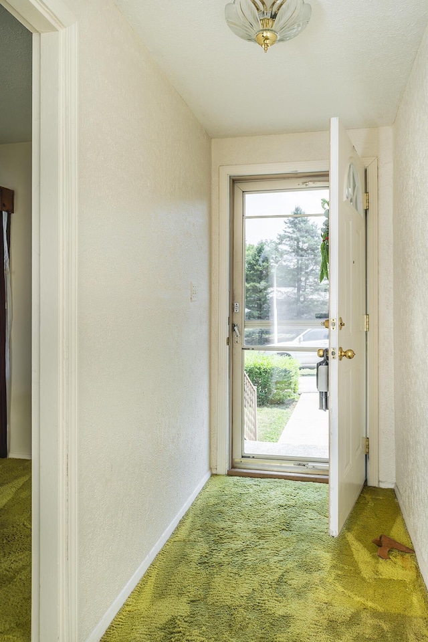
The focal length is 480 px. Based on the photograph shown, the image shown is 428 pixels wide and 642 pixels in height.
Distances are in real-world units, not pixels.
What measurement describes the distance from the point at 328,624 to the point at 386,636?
195mm

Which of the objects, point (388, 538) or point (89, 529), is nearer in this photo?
point (89, 529)

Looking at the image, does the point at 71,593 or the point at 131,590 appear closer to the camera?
the point at 71,593

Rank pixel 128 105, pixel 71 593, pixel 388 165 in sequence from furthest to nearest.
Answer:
1. pixel 388 165
2. pixel 128 105
3. pixel 71 593

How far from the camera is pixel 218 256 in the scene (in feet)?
10.7

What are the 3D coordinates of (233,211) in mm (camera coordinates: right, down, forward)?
(135, -774, 3385)

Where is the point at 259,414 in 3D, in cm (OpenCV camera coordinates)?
(32, 66, 337)

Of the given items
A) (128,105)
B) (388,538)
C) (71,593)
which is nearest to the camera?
(71,593)

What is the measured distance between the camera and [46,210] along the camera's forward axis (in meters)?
1.41

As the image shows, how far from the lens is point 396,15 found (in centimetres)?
182

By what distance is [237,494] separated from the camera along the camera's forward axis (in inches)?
115

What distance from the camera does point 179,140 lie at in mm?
2533

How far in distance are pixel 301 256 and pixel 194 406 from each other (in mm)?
1278

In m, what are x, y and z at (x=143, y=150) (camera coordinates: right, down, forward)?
(-0.30, -0.72, 2.02)

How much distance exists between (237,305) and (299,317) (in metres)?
0.45

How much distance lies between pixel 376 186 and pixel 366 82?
0.78 meters

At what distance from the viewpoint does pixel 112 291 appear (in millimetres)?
1733

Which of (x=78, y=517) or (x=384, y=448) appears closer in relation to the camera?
(x=78, y=517)

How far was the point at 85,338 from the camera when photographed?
154cm

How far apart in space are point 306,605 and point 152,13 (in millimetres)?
2312

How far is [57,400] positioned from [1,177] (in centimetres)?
277

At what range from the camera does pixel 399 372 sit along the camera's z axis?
276 centimetres

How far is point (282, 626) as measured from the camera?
1.69 m
